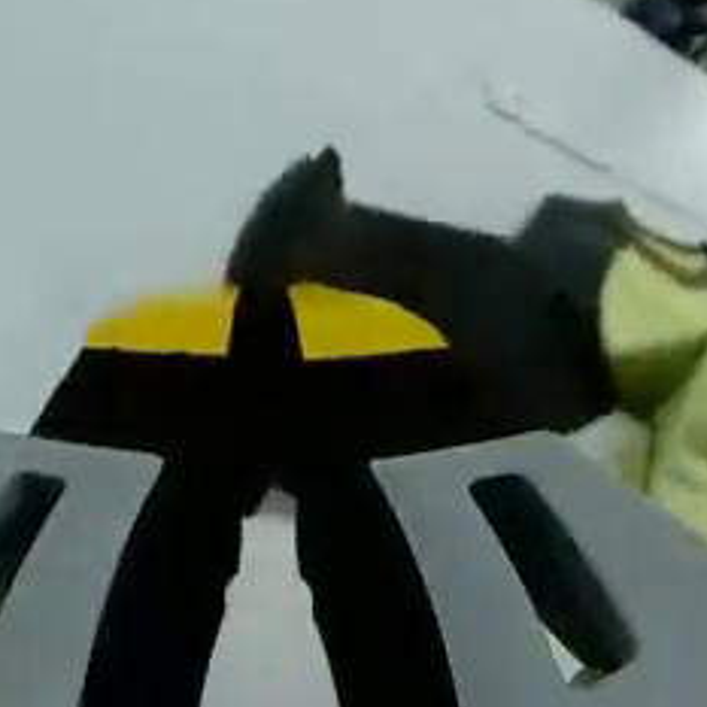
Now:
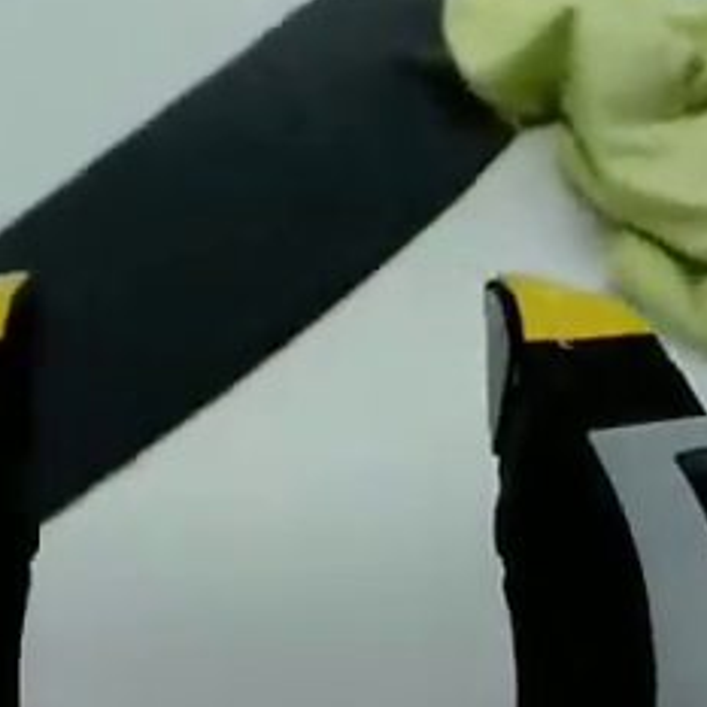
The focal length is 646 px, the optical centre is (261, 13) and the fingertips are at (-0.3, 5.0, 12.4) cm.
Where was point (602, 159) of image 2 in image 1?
[658, 470]
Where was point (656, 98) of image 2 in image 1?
out of view
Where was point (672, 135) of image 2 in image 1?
out of view
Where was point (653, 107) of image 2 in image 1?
out of view
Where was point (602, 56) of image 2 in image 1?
out of view
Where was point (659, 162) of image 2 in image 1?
[694, 497]
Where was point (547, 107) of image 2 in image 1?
[646, 405]
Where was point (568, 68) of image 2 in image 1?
[682, 383]
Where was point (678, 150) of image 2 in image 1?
out of view
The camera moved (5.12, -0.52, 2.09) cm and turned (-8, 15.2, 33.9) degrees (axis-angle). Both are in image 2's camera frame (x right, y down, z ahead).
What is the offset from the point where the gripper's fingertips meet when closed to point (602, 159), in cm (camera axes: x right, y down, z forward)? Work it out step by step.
In image 1: (658, 470)
Lens distortion: too large to triangulate
Depth ≈ 23.1 cm
Right of the camera ≈ 13.8 cm
Down from the camera ≈ 5.9 cm
From the fingertips = (right, down, depth) - fingertips = (13.8, 5.9, 23.1) - (-0.3, 5.0, 12.4) = (14.1, 0.9, 10.7) cm
Is that point where the fingertips would close? no
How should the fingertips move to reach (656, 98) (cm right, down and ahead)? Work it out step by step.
In image 1: out of view, so can't triangulate
Depth ≈ 26.9 cm
Right of the camera ≈ 19.2 cm
Down from the camera ≈ 4.2 cm
From the fingertips = (right, down, depth) - fingertips = (19.2, 4.2, 26.9) - (-0.3, 5.0, 12.4) = (19.5, -0.8, 14.5) cm
Is that point where the fingertips would close? no
